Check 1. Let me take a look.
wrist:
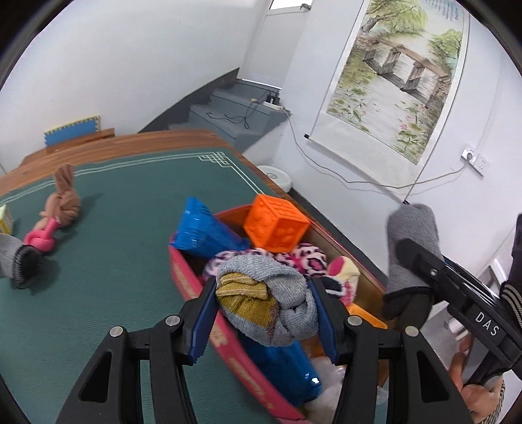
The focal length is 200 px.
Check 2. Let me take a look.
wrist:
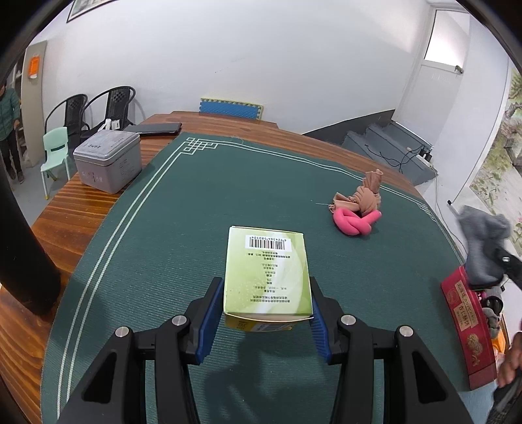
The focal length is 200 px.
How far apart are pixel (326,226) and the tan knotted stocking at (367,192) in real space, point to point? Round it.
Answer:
10 cm
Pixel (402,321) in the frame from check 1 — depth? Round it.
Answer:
11 cm
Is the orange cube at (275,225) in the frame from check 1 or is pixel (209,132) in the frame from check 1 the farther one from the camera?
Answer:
Pixel (209,132) in the frame from check 1
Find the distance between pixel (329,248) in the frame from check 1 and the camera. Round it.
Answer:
25 cm
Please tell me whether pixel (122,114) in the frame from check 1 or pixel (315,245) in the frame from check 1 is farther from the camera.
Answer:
Pixel (122,114) in the frame from check 1
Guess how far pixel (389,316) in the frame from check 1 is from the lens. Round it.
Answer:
12 cm
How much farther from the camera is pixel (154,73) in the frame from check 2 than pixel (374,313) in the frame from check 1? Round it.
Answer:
101 cm
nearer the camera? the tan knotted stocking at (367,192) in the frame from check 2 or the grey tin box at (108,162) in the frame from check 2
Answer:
The grey tin box
